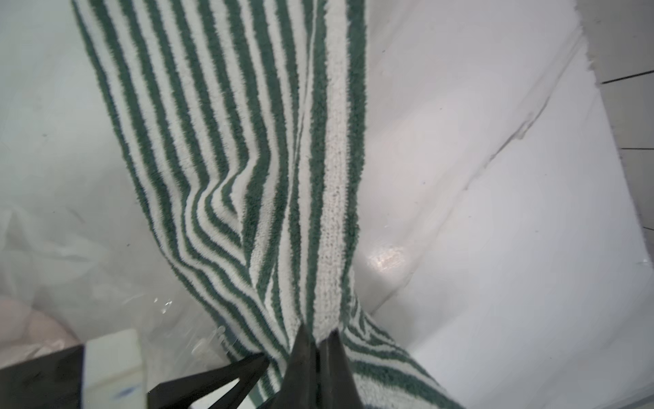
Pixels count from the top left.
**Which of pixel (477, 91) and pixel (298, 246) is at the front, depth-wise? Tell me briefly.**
Of pixel (477, 91) and pixel (298, 246), nearest the camera position is pixel (298, 246).

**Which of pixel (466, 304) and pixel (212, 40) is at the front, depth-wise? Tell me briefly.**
Of pixel (466, 304) and pixel (212, 40), nearest the camera position is pixel (212, 40).

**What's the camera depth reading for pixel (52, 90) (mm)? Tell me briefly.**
In camera coordinates, pixel (52, 90) has a depth of 164 mm.

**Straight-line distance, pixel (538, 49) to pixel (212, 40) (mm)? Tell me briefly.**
Pixel (538, 49) and pixel (212, 40) are 219 mm apart.

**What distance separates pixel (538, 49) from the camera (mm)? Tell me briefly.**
The camera is separated from pixel (538, 49) by 157 mm.

